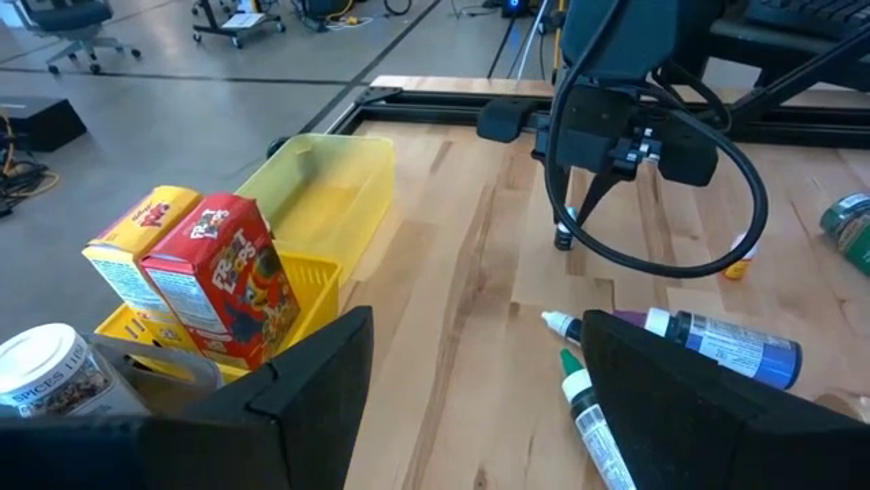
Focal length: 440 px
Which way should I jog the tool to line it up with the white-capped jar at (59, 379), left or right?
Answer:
left
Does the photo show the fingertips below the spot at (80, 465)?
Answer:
no
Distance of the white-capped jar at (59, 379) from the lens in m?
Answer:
0.229 metres
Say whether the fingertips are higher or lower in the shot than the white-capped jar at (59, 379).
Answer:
higher
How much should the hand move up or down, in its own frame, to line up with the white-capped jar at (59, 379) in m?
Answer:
down: 0.087 metres
